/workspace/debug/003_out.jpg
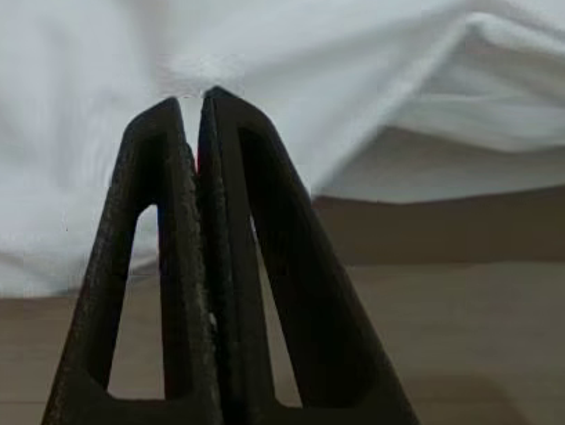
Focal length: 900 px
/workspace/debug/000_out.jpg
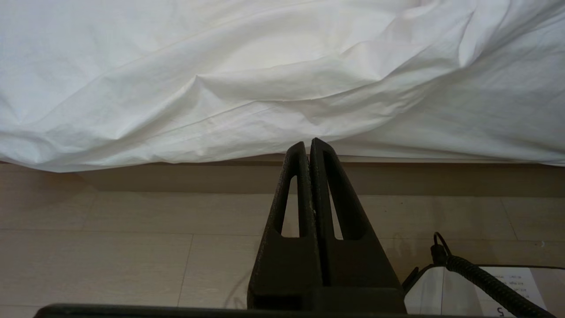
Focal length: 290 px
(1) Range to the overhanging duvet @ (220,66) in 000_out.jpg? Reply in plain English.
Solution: It's roughly 34 cm from the lens.
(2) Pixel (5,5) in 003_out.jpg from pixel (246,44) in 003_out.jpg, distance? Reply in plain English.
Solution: Approximately 10 cm.
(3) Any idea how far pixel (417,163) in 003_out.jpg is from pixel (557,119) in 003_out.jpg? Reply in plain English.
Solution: About 9 cm.
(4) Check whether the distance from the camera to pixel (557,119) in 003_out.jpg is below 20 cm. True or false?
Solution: False
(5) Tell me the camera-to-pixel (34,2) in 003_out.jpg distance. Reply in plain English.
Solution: Maybe 37 cm.
